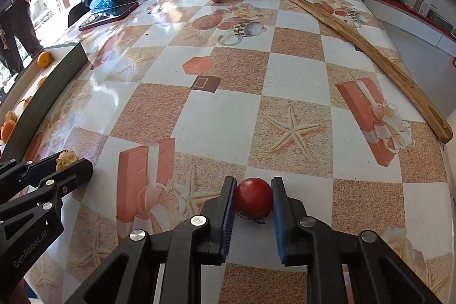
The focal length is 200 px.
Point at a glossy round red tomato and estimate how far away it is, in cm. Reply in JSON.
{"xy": [254, 197], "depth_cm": 10.5}
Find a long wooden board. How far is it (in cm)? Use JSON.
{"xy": [404, 82], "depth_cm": 17.3}
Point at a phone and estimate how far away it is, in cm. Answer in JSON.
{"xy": [100, 16], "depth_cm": 30.8}
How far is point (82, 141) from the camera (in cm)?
14.2
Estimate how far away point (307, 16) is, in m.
0.269
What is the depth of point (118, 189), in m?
0.121
